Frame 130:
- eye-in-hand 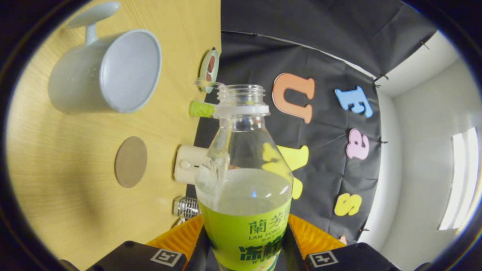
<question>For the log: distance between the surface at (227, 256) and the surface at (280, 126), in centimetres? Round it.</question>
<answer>Around 82 centimeters</answer>
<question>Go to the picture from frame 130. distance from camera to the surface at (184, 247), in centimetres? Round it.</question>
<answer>Around 7 centimeters</answer>
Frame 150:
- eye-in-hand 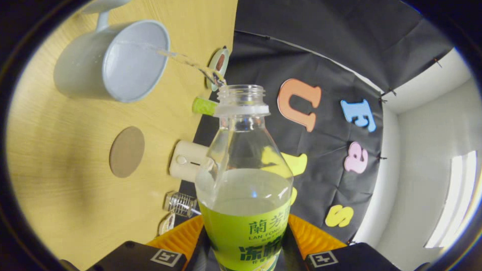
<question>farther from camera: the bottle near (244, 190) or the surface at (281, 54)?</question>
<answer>The surface at (281, 54)</answer>
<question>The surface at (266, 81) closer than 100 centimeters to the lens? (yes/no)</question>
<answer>Yes</answer>
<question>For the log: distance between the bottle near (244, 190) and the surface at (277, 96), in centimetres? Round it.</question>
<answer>Around 85 centimeters</answer>
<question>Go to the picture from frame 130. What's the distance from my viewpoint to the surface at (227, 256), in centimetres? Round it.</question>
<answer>Around 9 centimeters</answer>
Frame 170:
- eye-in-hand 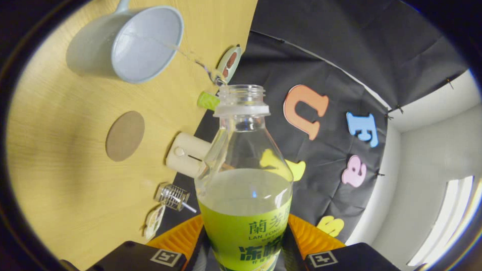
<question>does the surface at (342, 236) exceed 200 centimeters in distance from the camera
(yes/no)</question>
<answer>No</answer>
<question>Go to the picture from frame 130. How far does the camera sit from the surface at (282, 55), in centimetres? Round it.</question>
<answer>Around 87 centimeters</answer>
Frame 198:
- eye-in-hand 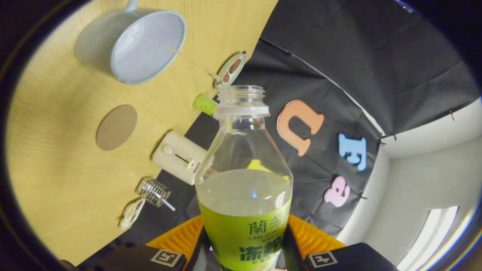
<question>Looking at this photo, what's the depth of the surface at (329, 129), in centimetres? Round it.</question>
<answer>Around 95 centimeters</answer>
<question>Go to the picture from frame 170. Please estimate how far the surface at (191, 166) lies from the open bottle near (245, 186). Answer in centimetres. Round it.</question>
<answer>Around 47 centimeters</answer>
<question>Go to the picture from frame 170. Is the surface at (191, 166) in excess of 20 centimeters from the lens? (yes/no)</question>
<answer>Yes</answer>
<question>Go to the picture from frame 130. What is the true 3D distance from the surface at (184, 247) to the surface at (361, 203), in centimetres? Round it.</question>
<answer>Around 133 centimeters</answer>
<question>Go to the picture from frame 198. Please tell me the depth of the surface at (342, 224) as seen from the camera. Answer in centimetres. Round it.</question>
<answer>Around 93 centimeters</answer>
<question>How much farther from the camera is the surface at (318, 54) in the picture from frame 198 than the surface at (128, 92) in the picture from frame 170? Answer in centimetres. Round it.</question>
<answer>57 centimeters</answer>
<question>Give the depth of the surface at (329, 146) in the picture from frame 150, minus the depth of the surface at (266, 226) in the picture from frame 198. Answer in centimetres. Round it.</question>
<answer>82 centimeters</answer>
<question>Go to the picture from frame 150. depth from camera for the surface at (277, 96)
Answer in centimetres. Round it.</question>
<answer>Around 86 centimeters</answer>
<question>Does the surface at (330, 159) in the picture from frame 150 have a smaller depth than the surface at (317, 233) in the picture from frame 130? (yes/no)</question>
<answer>No</answer>
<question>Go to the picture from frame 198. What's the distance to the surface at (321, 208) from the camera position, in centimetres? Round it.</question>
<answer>Around 89 centimeters</answer>
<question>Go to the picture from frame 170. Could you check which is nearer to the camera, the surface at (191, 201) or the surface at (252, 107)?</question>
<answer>The surface at (252, 107)</answer>
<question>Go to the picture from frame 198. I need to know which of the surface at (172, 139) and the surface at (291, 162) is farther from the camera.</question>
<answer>The surface at (291, 162)</answer>
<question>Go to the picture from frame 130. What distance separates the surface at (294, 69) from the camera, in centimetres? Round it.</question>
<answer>Around 90 centimeters</answer>
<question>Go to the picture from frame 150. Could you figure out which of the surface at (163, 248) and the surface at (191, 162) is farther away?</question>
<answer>The surface at (191, 162)</answer>
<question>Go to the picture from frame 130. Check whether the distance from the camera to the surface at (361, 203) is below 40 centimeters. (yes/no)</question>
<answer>No</answer>
